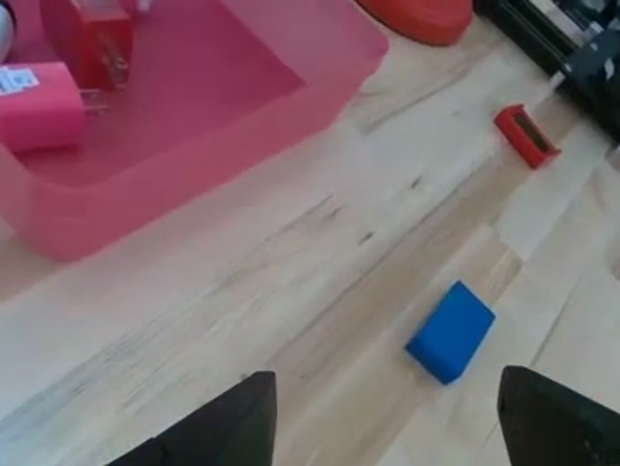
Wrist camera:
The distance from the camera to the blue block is 32 cm.
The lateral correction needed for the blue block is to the right.
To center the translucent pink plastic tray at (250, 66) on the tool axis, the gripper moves 8 cm left and 8 cm up.
